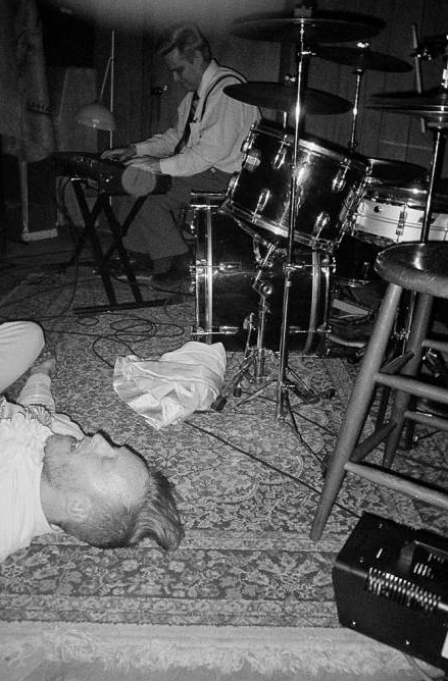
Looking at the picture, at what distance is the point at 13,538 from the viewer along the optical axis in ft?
4.37

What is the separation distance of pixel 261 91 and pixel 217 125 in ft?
3.73

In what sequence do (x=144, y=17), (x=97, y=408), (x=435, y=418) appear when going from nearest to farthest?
(x=435, y=418)
(x=97, y=408)
(x=144, y=17)

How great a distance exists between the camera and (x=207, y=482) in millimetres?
1805

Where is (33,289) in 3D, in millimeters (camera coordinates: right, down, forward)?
(-1202, -325, 3414)

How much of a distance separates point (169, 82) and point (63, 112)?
100cm

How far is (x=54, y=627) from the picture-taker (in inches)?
50.1

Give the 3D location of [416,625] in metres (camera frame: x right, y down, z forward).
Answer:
(0.38, 0.57, 1.13)

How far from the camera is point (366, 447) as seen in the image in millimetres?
1577

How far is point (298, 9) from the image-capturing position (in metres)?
1.75

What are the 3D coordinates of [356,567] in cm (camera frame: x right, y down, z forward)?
(27, 47, 115)

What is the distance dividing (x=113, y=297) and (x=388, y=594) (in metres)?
2.36

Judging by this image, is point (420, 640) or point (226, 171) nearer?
point (420, 640)

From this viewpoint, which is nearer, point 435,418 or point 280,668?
point 280,668

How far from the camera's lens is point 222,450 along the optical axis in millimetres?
1985

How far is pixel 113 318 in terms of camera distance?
3.08 m

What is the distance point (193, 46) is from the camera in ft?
10.6

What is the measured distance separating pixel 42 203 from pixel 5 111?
2.84 feet

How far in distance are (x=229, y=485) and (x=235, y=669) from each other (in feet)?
2.08

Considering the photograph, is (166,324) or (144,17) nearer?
(166,324)

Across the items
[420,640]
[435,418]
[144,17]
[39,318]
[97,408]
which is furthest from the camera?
[144,17]

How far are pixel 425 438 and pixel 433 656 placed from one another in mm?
1097

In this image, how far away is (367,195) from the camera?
2.52 meters
